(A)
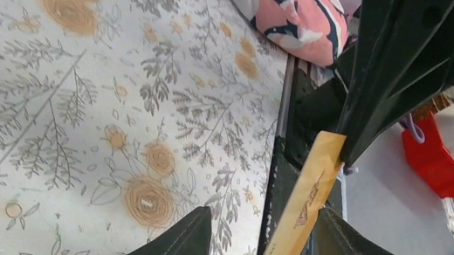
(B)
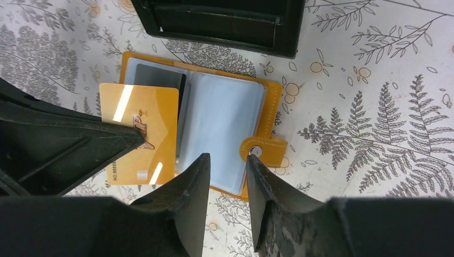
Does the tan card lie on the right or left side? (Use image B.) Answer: left
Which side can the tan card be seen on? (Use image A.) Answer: right
